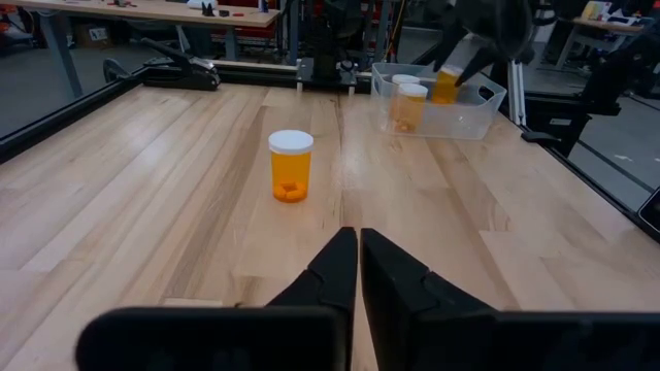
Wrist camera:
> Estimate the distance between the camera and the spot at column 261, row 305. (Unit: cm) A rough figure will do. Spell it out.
Twenty-five centimetres.
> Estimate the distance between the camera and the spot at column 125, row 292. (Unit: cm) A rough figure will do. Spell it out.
Twenty-five centimetres.
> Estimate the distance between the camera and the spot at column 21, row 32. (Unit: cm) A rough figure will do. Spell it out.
Three hundred seventy-eight centimetres.
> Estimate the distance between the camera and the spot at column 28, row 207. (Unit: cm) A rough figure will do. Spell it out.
Thirty-two centimetres.
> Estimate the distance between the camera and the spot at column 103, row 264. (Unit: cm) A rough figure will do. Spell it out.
Twenty-seven centimetres.
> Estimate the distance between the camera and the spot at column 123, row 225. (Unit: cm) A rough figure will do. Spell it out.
Thirty-one centimetres.
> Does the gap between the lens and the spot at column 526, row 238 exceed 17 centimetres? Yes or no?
Yes.
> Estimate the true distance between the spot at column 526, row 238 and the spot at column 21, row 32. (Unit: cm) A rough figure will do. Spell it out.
Five hundred forty-one centimetres.
